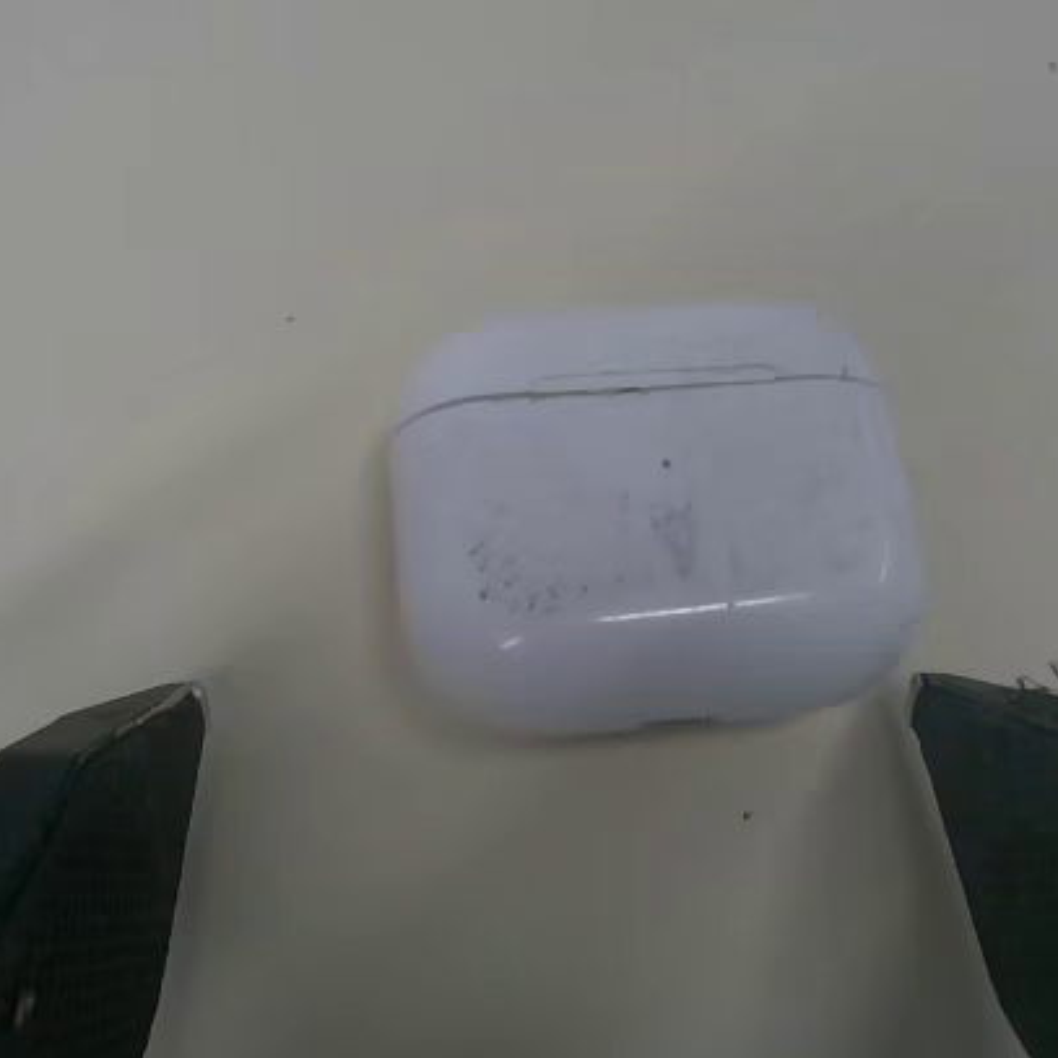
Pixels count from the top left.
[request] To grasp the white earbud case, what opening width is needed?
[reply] Roughly 1.9 inches
